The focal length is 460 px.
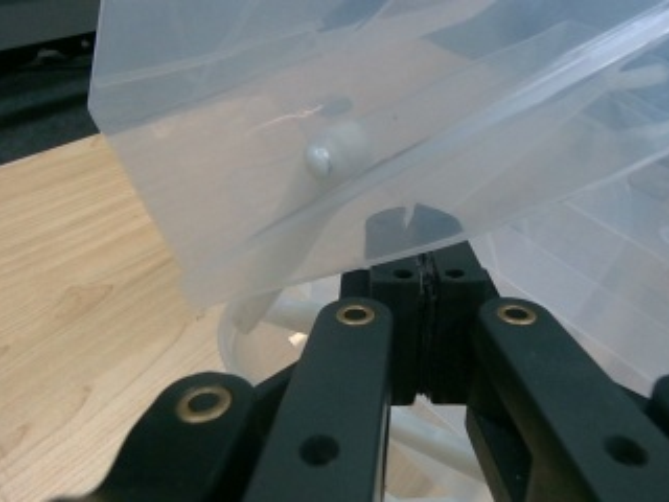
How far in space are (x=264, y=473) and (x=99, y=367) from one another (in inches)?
10.89

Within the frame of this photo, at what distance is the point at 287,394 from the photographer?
0.201 feet

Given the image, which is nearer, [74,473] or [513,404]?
[513,404]

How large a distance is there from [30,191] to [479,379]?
0.42 meters

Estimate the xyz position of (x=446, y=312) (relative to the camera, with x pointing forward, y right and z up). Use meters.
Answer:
(0.086, 0.022, -0.012)

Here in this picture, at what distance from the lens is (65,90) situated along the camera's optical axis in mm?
1735

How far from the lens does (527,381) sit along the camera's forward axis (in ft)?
0.20

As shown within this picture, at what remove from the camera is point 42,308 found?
31.4 centimetres

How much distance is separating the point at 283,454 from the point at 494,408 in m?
0.04

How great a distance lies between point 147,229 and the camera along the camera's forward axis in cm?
36.9

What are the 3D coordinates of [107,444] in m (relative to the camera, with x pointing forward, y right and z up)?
(0.256, -0.122, -0.105)

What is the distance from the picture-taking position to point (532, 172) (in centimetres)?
8.6

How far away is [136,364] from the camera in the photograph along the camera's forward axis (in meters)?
0.29

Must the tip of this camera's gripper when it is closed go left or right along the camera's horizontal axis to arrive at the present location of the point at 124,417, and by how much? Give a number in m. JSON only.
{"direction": "left", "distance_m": 0.132}

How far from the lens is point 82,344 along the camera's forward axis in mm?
298

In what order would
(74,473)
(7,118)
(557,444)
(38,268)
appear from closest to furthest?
1. (557,444)
2. (74,473)
3. (38,268)
4. (7,118)

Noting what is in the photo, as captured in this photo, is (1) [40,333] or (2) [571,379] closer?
(2) [571,379]

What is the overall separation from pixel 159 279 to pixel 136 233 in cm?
5.3

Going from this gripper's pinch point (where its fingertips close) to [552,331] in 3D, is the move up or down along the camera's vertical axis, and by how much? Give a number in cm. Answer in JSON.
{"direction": "down", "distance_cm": 1.8}

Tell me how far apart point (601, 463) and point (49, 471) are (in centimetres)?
28.0

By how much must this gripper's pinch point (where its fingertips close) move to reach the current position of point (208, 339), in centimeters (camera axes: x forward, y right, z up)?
(19.6, -9.6, -6.2)

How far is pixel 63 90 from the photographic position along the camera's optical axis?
5.687ft

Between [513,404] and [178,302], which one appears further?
[178,302]

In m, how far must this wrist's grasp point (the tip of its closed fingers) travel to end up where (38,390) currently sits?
0.26

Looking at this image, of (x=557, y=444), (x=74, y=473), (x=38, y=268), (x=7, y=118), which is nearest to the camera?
(x=557, y=444)

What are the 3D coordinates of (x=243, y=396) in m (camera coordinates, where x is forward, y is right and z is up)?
(0.063, -0.012, -0.020)

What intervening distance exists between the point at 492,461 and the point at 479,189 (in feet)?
0.17
